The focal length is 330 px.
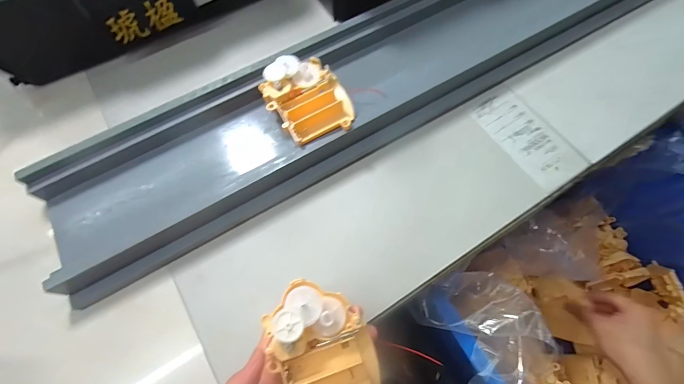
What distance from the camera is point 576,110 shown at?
362mm

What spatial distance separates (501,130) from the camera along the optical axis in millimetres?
353

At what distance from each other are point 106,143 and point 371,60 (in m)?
0.29

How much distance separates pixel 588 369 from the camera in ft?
1.58

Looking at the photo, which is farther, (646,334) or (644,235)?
(644,235)

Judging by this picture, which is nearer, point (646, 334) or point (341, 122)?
point (341, 122)

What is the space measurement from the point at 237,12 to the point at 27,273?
36.6 cm

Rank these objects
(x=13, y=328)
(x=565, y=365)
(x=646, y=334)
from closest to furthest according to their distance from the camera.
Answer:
1. (x=13, y=328)
2. (x=646, y=334)
3. (x=565, y=365)

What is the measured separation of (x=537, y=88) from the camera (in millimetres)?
374

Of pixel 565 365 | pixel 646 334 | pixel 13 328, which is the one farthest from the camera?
pixel 565 365

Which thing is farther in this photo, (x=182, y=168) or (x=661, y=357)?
(x=661, y=357)

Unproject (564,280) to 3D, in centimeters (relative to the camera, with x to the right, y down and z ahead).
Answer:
(32.0, 12.7, 47.4)

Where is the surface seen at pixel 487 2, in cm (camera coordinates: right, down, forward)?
(17.6, -23.0, 40.0)

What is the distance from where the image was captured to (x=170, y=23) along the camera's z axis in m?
0.40

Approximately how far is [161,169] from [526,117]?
0.40 m

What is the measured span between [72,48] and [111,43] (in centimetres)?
3.9

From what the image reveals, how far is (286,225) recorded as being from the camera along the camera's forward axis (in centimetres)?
32.1

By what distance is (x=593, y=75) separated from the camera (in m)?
0.38

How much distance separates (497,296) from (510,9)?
1.099 feet

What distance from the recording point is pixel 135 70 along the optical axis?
402 mm

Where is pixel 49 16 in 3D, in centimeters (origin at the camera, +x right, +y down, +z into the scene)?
(-29.0, -17.4, 32.6)

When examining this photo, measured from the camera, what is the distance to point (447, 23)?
39.3cm

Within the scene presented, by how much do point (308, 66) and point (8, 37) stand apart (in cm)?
29.5
